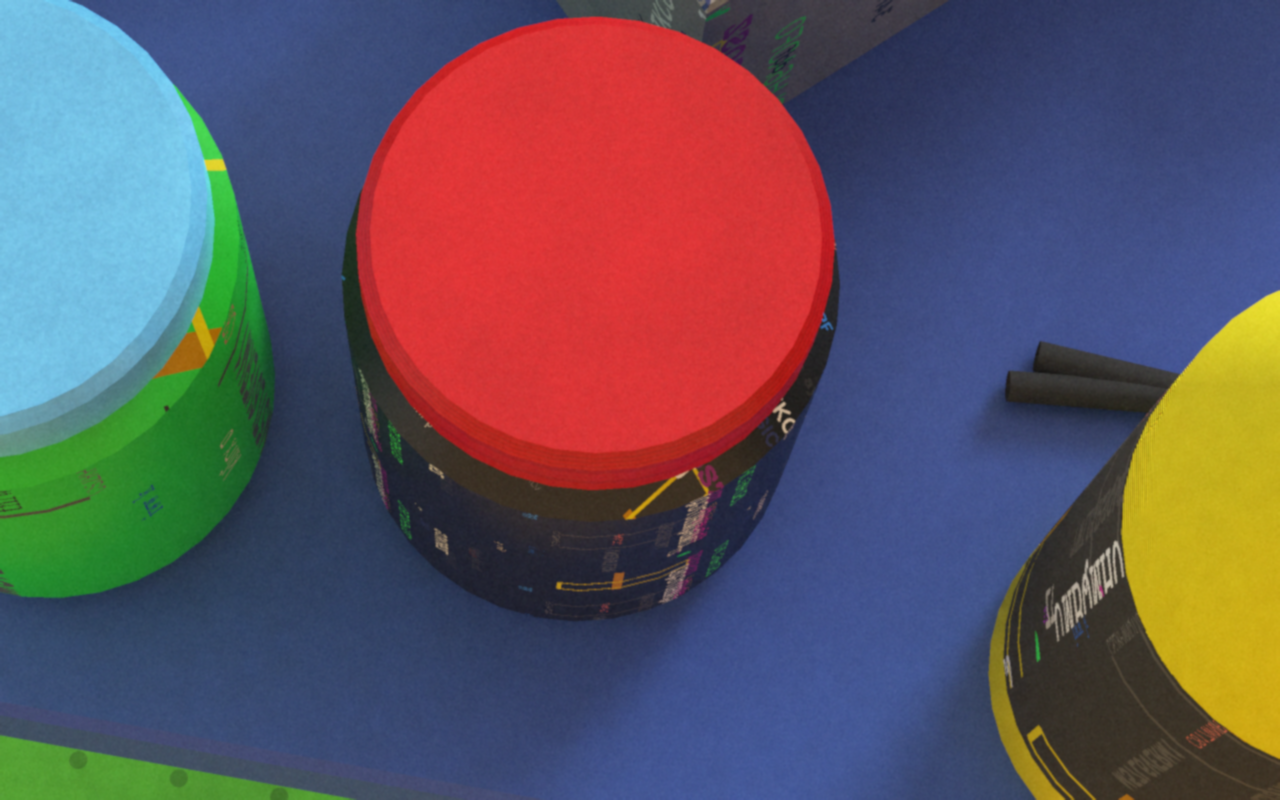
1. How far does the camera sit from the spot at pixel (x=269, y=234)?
49.9 cm
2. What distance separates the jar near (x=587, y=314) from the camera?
39.5 cm
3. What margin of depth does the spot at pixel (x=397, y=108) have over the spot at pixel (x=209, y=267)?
10.0 cm
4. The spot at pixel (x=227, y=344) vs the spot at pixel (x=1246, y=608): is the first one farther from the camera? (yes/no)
yes
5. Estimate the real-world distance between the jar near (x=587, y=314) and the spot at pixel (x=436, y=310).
2.1 cm
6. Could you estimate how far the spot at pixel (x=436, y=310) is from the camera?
39.4 cm
